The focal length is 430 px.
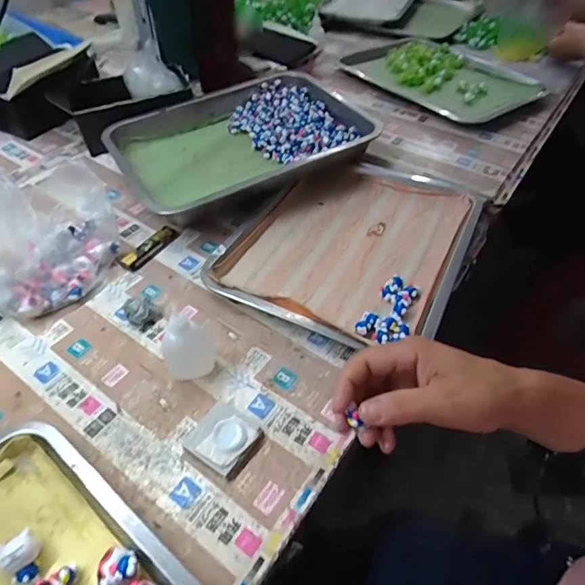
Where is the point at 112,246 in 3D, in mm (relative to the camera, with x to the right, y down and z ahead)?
(-214, -55, 514)

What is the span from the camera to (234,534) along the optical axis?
1.060 feet

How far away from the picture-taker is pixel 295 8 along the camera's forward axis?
856mm

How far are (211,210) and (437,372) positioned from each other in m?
0.380

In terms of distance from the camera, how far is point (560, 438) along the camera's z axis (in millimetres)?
324

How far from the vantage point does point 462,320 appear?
1100mm

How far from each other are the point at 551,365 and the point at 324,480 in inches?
40.12

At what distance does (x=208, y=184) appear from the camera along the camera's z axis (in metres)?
0.600

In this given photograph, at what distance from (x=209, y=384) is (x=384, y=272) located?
239mm

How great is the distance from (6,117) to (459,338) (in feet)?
3.509

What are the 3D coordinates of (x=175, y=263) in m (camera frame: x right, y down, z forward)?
(-0.142, -0.036, 0.525)

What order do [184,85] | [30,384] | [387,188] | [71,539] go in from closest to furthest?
1. [71,539]
2. [30,384]
3. [387,188]
4. [184,85]

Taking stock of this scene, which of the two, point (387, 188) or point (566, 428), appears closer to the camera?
point (566, 428)

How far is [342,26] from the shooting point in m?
0.846

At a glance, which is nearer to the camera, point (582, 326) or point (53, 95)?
point (53, 95)

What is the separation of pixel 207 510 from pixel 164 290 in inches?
9.64

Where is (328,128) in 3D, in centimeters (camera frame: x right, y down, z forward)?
(5.0, -23.2, 61.4)

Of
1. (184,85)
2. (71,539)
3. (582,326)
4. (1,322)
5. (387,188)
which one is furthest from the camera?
(582,326)

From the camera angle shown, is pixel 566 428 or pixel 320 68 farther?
pixel 320 68

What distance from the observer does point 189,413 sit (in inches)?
15.52

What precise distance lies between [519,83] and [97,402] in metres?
0.775

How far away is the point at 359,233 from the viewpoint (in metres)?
0.556

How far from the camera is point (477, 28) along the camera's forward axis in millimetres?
801
